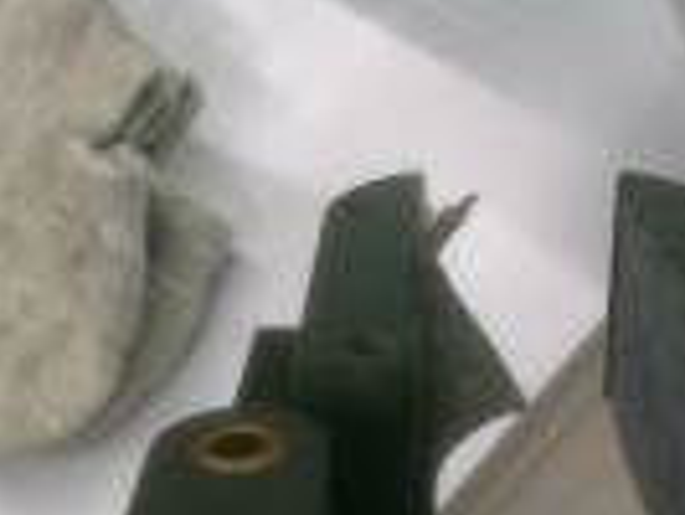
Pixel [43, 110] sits 24 centimetres from the camera.
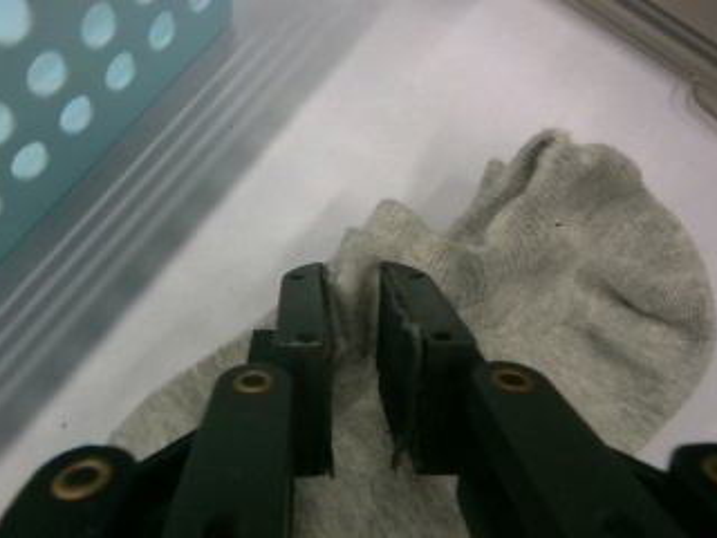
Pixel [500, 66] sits 15 centimetres from the camera.
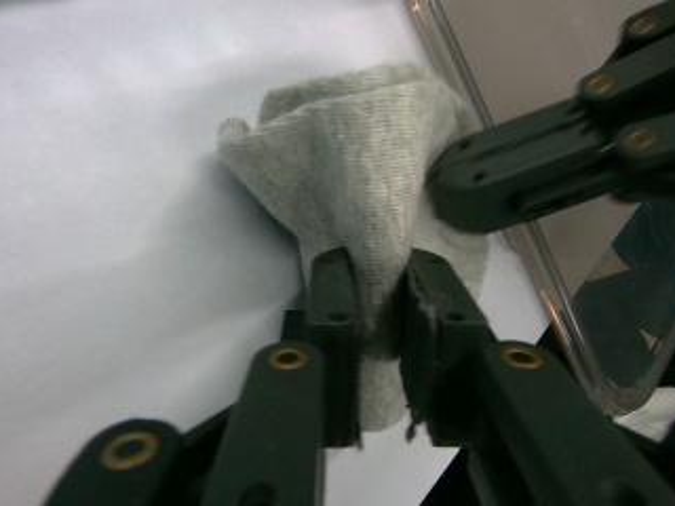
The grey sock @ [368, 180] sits 9 centimetres from the camera.
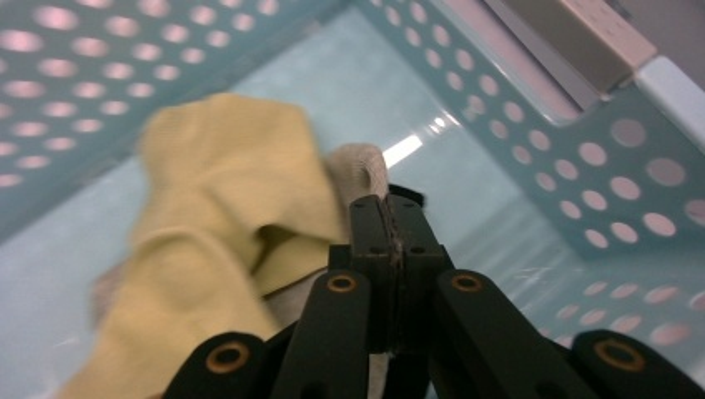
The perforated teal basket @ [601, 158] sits 12 centimetres from the camera.
